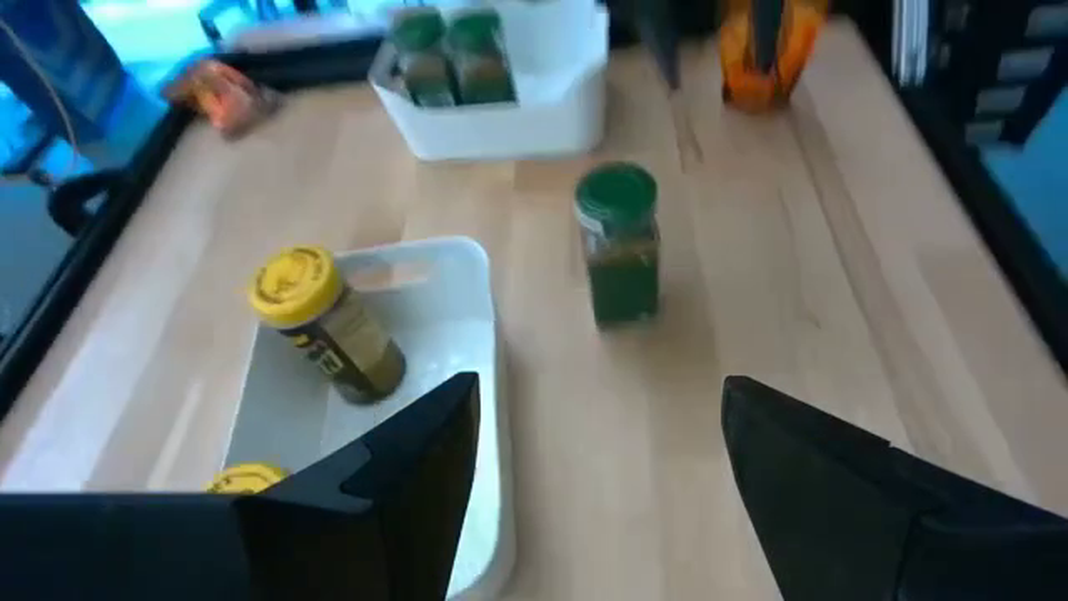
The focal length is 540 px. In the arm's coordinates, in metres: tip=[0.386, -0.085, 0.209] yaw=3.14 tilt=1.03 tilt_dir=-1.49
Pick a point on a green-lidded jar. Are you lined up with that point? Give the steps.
Green-lidded jar: pixel (618, 186)
Spot straight below the gripper: below the image
Gap right in the image ≈ 0.020 m
Gap up in the image ≈ 0.181 m
Image right, in the arm's axes = (cos(yaw), sin(yaw)) = (cos(3.14), sin(3.14)) = (-1.000, 0.002)
Image up, in the arm's axes = (-sin(yaw), cos(yaw)) = (-0.002, -1.000)
Move = gap right · image right + gap up · image up = 0.020 · (-1.000, 0.002) + 0.181 · (-0.002, -1.000) = (-0.020, -0.181) m
Goal = tip + move = (0.386, -0.085) + (-0.020, -0.181) = (0.366, -0.266) m
Length of the move = √((-0.020)² + (-0.181)²) = 0.182 m
Lined up (within 0.02 m)? 0.182 ≥ 0.02, so no
